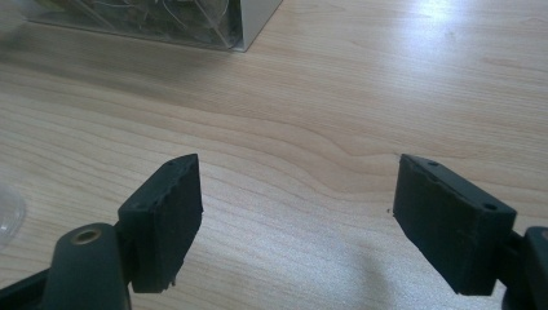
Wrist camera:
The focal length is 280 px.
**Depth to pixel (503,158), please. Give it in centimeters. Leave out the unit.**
14.9

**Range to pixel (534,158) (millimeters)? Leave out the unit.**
147

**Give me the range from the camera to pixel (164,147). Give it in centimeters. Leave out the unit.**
17.3

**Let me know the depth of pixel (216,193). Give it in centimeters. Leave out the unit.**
15.1

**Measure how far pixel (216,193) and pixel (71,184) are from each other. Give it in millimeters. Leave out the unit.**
88

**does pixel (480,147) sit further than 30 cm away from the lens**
No.

